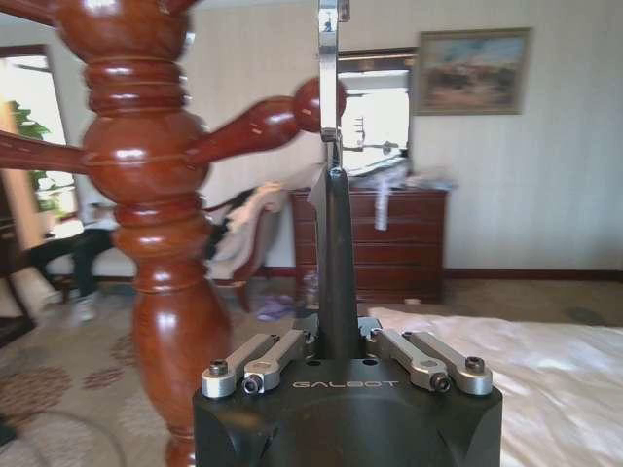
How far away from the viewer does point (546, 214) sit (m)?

3.200 m

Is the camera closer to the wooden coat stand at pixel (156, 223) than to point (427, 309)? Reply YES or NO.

YES

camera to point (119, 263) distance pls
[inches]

119.8 in

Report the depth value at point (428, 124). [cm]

311.1 cm

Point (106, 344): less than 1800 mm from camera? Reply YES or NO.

NO

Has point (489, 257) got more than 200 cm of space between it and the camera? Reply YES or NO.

YES

